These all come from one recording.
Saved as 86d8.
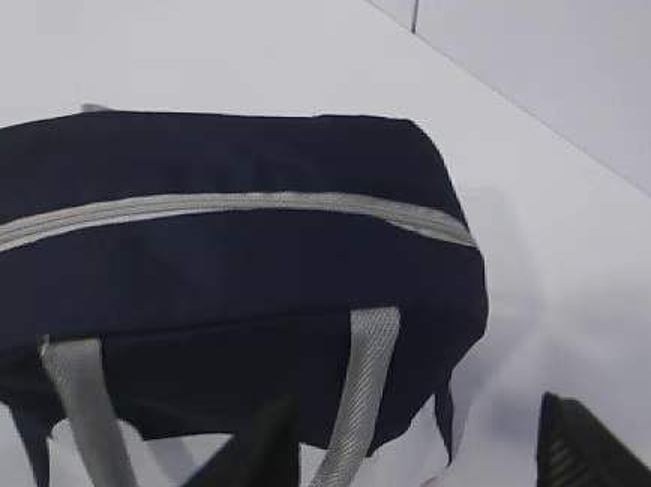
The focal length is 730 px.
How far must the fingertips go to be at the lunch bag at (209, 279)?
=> 17.7 cm
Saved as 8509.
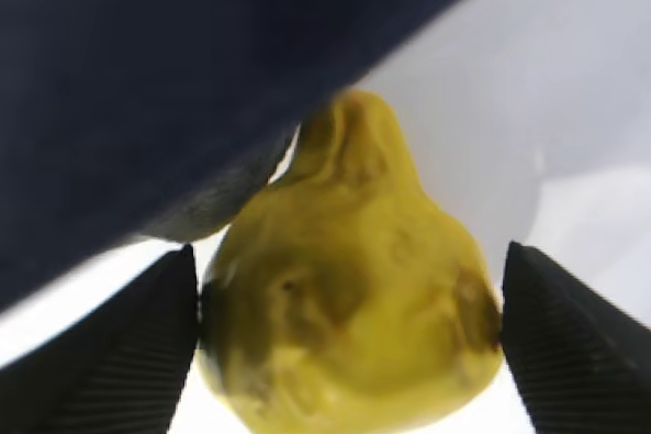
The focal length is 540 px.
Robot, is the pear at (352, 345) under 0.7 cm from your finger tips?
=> no
